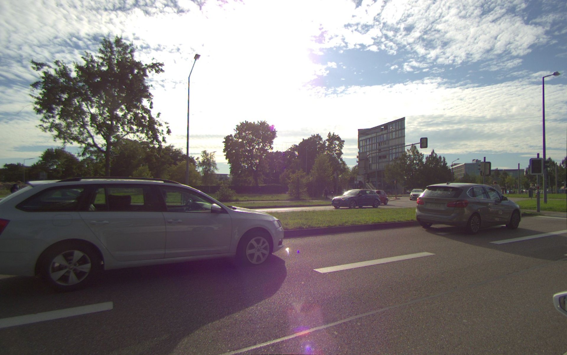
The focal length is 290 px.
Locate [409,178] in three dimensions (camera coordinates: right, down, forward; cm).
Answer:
(3270, -27, 7680)

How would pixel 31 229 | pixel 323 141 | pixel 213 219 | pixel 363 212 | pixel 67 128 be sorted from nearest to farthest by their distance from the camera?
pixel 31 229 → pixel 213 219 → pixel 363 212 → pixel 67 128 → pixel 323 141

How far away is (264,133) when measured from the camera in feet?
261

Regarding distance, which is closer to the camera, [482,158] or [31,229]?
[31,229]

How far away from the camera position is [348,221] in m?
9.53

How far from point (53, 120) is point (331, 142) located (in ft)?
203

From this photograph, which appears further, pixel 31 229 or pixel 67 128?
pixel 67 128

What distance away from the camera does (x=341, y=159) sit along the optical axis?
241 feet

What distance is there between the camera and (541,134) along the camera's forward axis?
2226 cm

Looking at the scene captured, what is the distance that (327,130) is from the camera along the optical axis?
77.7 meters

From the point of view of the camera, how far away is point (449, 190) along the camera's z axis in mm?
8961

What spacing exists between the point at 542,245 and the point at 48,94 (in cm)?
2284

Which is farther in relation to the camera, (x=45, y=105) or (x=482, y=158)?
(x=482, y=158)

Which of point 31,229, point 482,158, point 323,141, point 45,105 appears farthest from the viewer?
point 323,141

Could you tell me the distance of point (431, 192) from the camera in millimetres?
9676

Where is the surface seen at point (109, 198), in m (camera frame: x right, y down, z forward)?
(-2.80, 0.28, 4.62)

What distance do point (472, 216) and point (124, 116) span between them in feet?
71.0

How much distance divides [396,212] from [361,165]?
22166 millimetres

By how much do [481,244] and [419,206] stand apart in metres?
2.49

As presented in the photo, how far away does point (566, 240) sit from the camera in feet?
26.5

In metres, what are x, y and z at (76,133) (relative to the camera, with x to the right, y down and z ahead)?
(-14.05, -2.99, 19.48)

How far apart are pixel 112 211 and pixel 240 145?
248 ft

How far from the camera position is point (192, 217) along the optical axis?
463 cm
